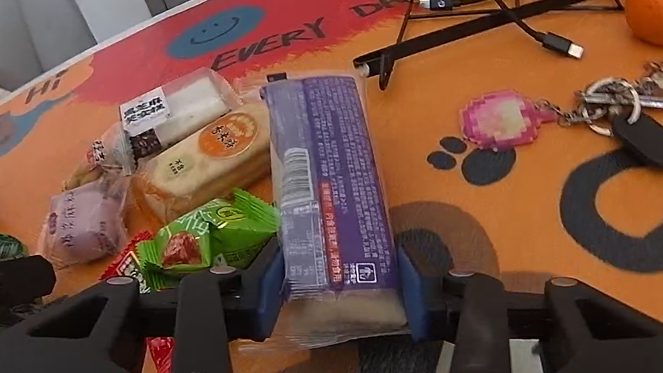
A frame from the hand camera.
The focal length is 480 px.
A curtain drawn across the picture starting from the right side would cover which first, the small orange fruit located at [658, 14] or the long purple-wrapped snack?
[A] the long purple-wrapped snack
[B] the small orange fruit
Answer: B
Would choosing the small orange fruit located at [658, 14] be an error if the request was for whichever of the small orange fruit located at [658, 14] and the long purple-wrapped snack is further left in the image?
[A] no
[B] yes
Answer: B
If pixel rows were numbered from the bottom of the photo upward, which of the small orange fruit located at [658, 14] or the long purple-wrapped snack would sit on a lower-numbered row?
[A] the small orange fruit
[B] the long purple-wrapped snack
Answer: B
